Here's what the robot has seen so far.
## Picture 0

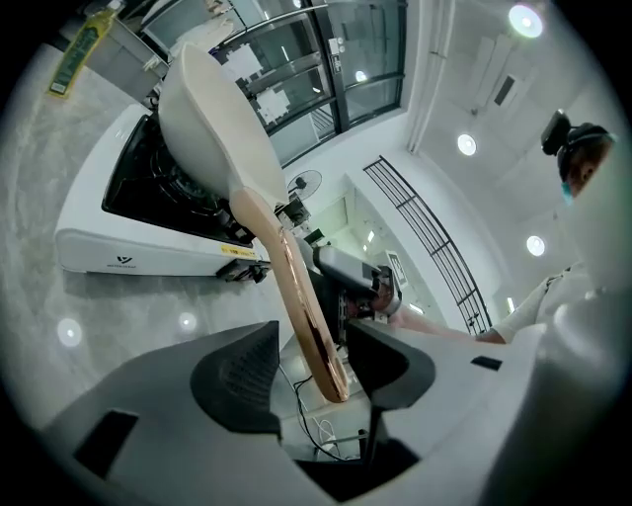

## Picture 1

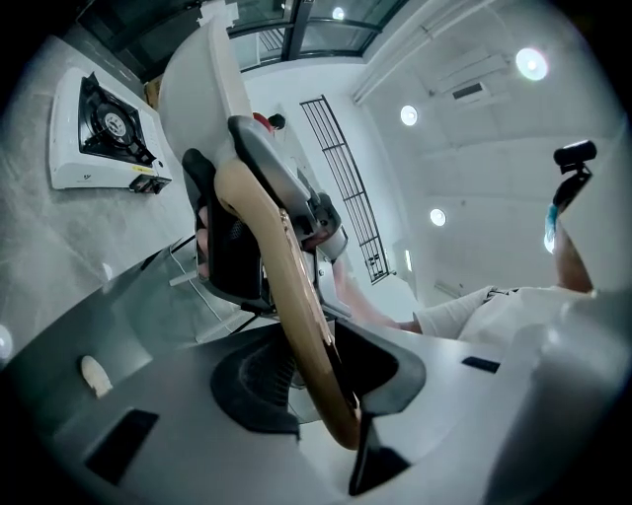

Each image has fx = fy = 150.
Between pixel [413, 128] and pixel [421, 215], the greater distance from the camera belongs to pixel [421, 215].
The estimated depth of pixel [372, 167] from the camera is 4.16 meters.
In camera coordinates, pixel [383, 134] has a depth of 3.82 meters.
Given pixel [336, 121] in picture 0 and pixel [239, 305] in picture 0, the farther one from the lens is pixel [336, 121] in picture 0.
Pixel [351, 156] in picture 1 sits 3.87 meters from the camera.
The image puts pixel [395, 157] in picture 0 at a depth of 3.92 meters.
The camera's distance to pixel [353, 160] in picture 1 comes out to 3.91 meters.
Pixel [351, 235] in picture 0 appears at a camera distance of 6.94 meters.
